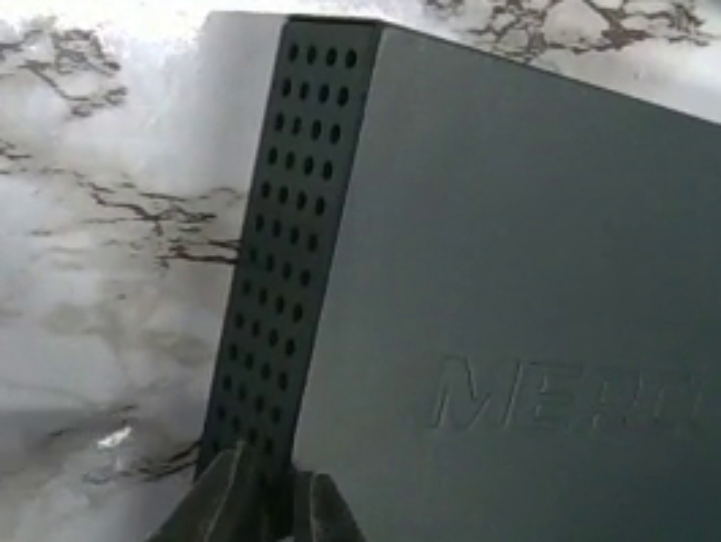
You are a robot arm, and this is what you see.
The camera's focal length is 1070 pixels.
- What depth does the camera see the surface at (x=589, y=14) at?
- About 19.4 centimetres from the camera.
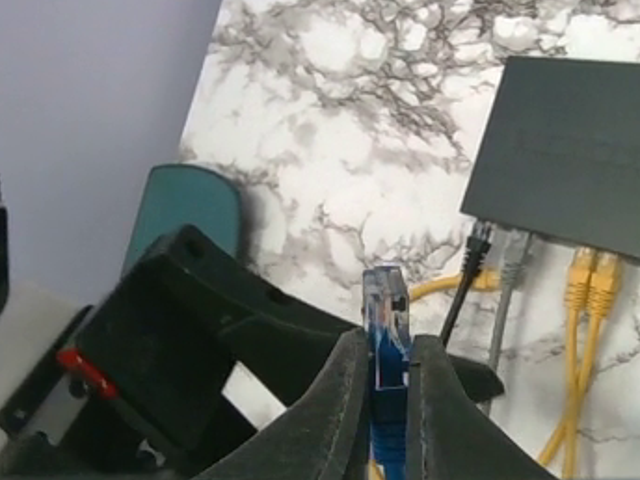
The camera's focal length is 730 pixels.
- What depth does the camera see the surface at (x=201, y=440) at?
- About 25.0 centimetres from the camera.
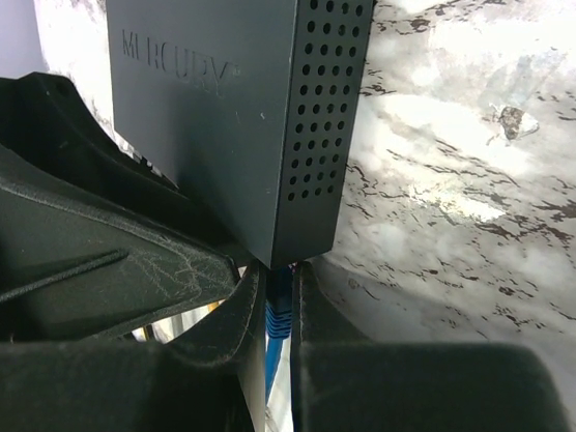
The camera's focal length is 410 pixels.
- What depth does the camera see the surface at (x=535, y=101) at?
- About 8.0 centimetres from the camera.
